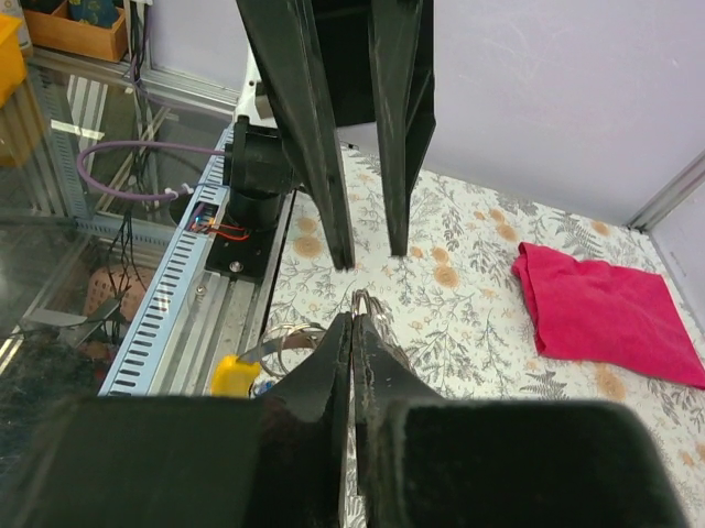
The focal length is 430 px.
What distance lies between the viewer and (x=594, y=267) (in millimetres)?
700

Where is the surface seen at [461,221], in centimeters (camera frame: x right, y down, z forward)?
(17.2, -7.8, 71.0)

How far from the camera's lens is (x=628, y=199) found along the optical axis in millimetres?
884

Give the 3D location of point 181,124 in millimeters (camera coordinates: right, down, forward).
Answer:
(-273, -225, 669)

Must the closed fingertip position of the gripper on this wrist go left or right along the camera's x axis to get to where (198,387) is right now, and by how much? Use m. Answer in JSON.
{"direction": "left", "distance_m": 0.154}

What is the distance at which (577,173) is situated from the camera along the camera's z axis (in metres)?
0.842

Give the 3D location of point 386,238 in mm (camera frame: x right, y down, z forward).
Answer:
(43, -45, 633)

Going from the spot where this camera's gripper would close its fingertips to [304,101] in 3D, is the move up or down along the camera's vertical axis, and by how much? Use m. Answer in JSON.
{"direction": "up", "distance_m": 0.072}

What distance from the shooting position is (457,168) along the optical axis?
85.0 cm

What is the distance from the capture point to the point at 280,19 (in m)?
0.132

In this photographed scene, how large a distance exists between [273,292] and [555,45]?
578 millimetres

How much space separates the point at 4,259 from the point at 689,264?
1.057m

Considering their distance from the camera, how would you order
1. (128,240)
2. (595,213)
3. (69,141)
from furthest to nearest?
(595,213)
(69,141)
(128,240)

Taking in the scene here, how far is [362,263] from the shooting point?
1.935 feet

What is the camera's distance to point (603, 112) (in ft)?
2.449

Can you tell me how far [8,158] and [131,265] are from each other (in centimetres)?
22.4

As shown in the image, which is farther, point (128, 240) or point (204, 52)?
point (204, 52)

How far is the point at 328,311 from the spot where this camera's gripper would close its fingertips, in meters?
0.376

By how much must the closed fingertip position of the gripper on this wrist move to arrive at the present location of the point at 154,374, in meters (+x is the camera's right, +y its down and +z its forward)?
(-0.196, 0.084, 0.268)

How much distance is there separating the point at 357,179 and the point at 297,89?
572mm

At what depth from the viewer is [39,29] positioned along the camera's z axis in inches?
25.58

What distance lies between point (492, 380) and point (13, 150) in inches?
26.20

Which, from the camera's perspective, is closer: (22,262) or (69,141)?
(22,262)

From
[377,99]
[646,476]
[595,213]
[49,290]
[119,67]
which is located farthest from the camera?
[595,213]

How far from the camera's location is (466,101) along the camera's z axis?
0.747 m

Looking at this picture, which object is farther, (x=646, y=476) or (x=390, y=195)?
(x=390, y=195)
